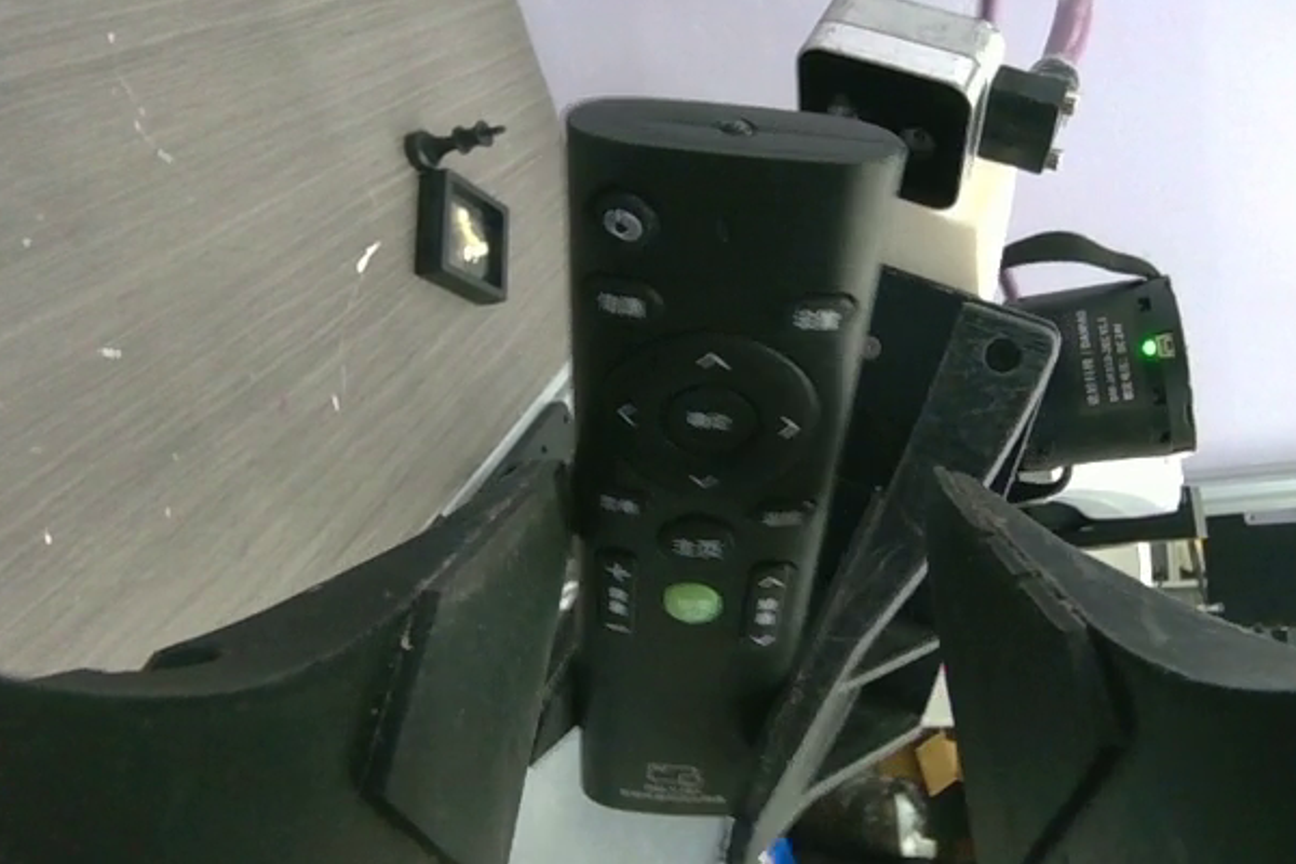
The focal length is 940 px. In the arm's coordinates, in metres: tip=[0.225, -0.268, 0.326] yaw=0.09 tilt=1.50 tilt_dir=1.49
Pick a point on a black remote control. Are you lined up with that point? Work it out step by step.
Black remote control: pixel (729, 197)
Going straight down, the gripper lands: left of the image
Gap right in the image: about -0.047 m (measured parallel to the ground, though from here the point appears right of the landing spot)
Gap up in the image: about 0.014 m
Image right, in the arm's axes = (cos(yaw), sin(yaw)) = (cos(0.09), sin(0.09)) = (0.996, 0.090)
Image up, in the arm's axes = (-sin(yaw), cos(yaw)) = (-0.090, 0.996)
Move = gap right * image right + gap up * image up = -0.047 * (0.996, 0.090) + 0.014 * (-0.090, 0.996) = (-0.048, 0.010) m
New position = tip + move = (0.225, -0.268) + (-0.048, 0.010) = (0.177, -0.258) m
Distance to move = sqrt((-0.048)^2 + 0.010^2) = 0.049 m
Lined up (within 0.02 m)? 0.049 >= 0.02, so no
